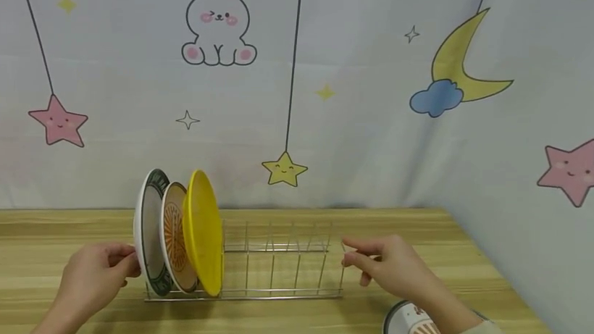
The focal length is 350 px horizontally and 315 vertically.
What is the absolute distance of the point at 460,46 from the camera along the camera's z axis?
621 mm

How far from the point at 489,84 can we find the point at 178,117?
1.798 ft

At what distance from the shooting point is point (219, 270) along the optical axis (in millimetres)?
519

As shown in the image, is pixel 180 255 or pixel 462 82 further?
pixel 462 82

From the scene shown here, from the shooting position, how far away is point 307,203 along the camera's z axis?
753 mm

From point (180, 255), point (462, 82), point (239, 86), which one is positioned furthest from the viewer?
point (462, 82)

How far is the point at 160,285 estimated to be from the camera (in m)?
0.472

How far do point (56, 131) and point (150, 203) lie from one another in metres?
0.237

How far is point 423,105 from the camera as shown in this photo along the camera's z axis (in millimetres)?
662

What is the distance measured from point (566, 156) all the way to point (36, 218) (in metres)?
0.877

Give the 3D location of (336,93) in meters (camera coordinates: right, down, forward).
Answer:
(0.066, -0.138, 0.623)

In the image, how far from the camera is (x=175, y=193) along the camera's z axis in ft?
1.685

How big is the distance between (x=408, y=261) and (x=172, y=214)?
32.6 cm

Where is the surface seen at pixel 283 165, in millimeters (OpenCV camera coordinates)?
(-28, -3, 694)

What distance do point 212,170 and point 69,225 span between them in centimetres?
28.5

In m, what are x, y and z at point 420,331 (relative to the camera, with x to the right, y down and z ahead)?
(0.172, 0.258, 0.514)

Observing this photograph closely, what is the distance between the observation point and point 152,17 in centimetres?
51.2

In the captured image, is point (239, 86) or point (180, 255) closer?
point (180, 255)

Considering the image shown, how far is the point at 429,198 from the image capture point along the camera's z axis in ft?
2.592

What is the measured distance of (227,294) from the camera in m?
0.520

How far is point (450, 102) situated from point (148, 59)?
0.530 m

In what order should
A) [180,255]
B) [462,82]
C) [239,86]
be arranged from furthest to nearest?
1. [462,82]
2. [239,86]
3. [180,255]
